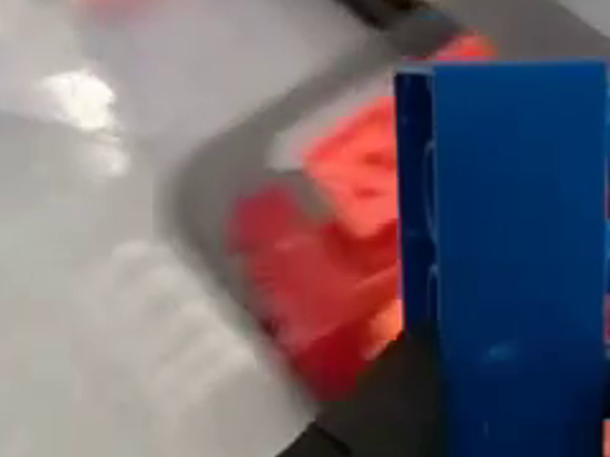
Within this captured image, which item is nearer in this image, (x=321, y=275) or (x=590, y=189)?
(x=590, y=189)

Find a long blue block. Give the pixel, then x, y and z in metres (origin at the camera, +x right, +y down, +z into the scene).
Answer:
(509,369), at (0.023, 0.016, 0.090)

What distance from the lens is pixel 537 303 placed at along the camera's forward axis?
8.8 cm

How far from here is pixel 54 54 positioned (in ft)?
1.34

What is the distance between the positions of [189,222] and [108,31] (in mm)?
195

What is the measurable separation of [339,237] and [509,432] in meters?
0.14

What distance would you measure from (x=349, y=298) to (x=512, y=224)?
0.463 feet

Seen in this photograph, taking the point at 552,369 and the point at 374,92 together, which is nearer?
the point at 552,369

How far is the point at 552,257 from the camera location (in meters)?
0.09

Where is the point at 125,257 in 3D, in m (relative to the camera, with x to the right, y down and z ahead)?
(-0.068, 0.011, 0.336)

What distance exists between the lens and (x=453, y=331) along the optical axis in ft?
0.29

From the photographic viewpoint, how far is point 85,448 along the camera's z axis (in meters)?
0.29

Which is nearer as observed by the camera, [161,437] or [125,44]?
[161,437]

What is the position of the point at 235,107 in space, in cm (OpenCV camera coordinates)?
(-2.9, -5.3, 37.1)

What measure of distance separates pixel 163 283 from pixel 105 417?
2.13 inches

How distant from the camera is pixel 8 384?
0.32m

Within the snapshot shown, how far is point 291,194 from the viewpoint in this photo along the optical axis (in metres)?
0.24

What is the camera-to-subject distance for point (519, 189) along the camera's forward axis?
0.284 ft
